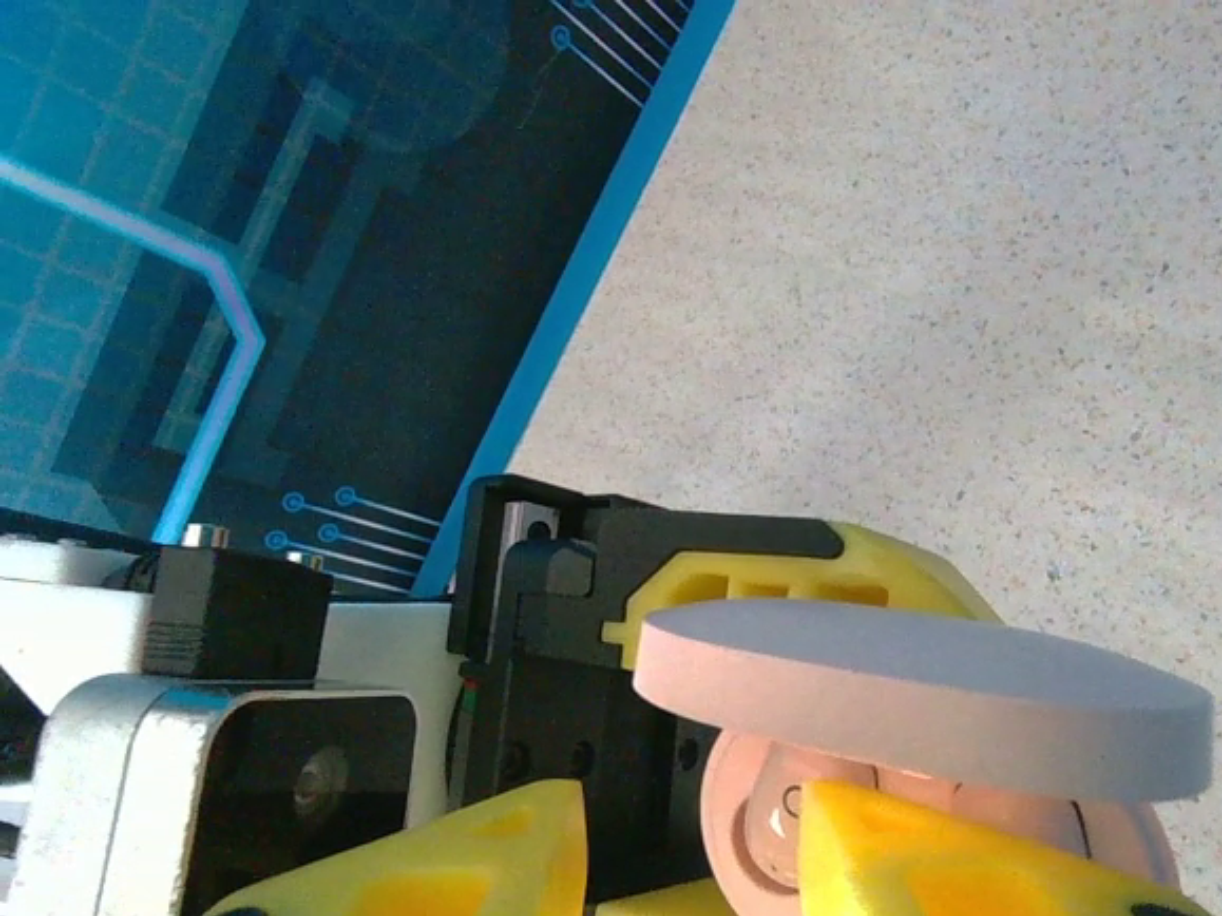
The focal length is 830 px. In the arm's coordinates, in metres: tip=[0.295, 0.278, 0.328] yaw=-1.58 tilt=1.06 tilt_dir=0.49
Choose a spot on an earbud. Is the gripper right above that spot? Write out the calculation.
Earbud: pixel (775, 796)
Where the gripper would land: (747, 825)
Error right in the picture ≈ 0.005 m
Error up in the picture ≈ 0.003 m
Picture right, in the arm's axes = (cos(yaw), sin(yaw)) = (cos(-1.58), sin(-1.58)) = (-0.009, -1.000)
Picture up, in the arm's axes = (-sin(yaw), cos(yaw)) = (1.000, -0.009)
Move = error right × picture right + error up × picture up = 0.005 × (-0.009, -1.000) + 0.003 × (1.000, -0.009) = (0.003, -0.005) m
Goal = tip + move = (0.295, 0.278) + (0.003, -0.005) = (0.298, 0.273) m
Length of the move = √(0.003² + (-0.005)²) = 0.006 m
Lined up (within 0.02 m)? 0.006 < 0.02, so yes
